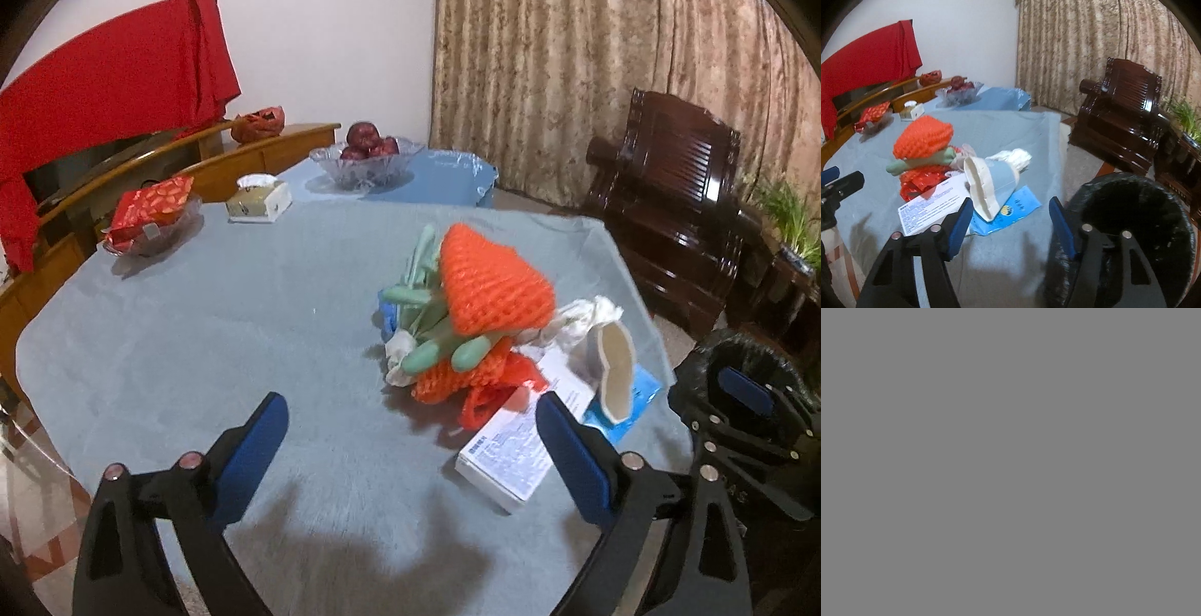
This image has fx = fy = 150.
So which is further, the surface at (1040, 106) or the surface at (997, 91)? The surface at (1040, 106)
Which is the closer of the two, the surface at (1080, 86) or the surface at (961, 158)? The surface at (961, 158)
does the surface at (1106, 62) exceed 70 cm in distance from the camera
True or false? True
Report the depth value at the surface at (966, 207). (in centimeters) 10.4 cm
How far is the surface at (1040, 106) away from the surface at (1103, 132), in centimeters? 141.1 cm
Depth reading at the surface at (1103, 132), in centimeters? 100.3 cm
